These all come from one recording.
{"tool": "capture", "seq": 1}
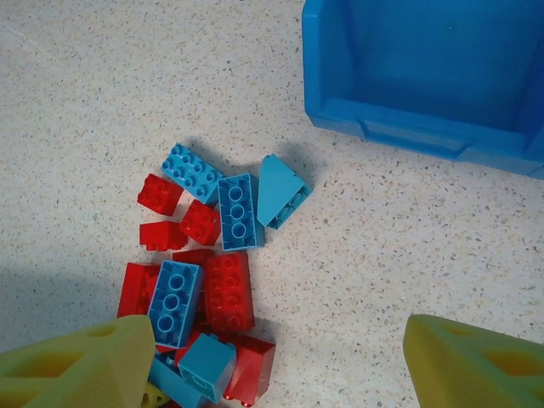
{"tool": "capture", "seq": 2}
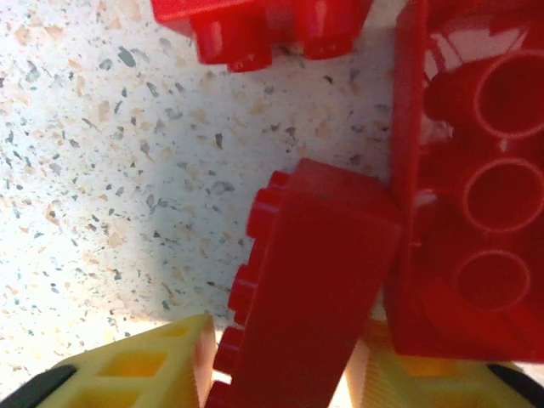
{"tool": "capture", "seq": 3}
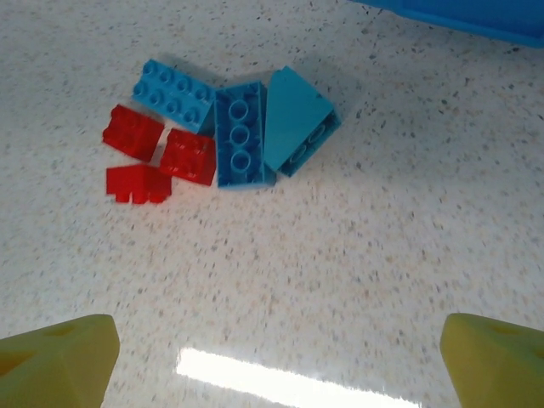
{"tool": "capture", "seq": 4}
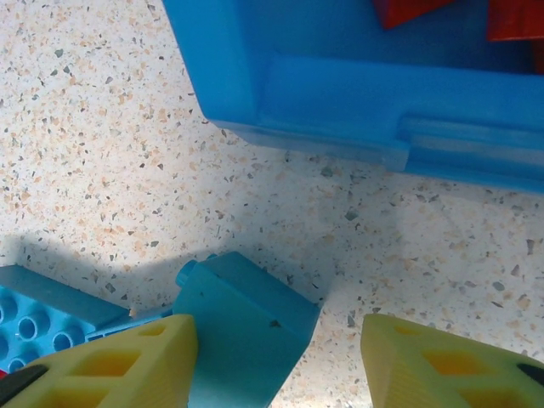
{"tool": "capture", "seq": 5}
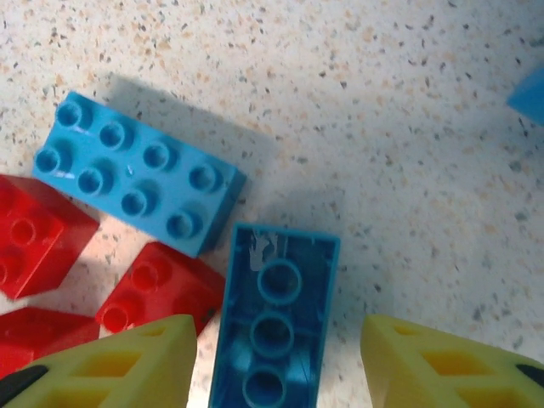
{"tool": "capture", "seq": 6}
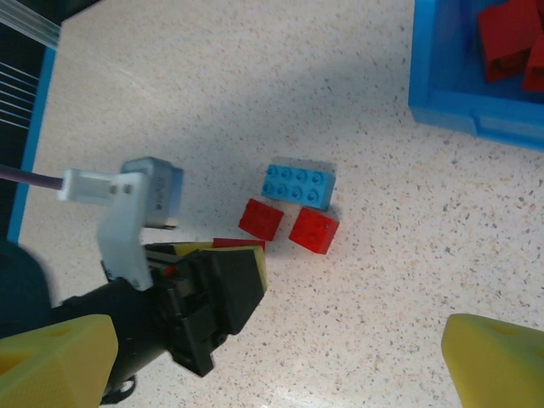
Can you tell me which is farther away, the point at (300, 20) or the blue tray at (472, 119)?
point at (300, 20)
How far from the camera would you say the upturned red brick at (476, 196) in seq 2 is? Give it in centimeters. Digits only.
5.6
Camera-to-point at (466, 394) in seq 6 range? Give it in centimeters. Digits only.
8.3
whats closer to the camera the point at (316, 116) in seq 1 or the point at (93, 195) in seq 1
point at (316, 116) in seq 1
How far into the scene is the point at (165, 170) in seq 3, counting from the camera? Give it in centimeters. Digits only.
22.4
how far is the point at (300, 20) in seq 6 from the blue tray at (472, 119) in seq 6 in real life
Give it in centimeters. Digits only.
23.1
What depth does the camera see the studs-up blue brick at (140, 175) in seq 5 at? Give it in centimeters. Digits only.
10.6
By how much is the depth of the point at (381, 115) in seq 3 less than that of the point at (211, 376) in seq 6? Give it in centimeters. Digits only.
13.9
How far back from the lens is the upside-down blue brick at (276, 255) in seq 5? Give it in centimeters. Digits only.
10.3
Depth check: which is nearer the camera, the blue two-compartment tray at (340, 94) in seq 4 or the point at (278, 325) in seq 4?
blue two-compartment tray at (340, 94) in seq 4
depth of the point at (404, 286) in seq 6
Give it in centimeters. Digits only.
25.8
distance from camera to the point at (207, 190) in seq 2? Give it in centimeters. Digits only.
8.6
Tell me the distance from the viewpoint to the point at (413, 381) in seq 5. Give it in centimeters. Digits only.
6.1
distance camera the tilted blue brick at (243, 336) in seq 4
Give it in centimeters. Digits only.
9.0
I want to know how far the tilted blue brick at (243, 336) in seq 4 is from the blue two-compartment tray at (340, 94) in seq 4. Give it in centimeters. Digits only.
6.6
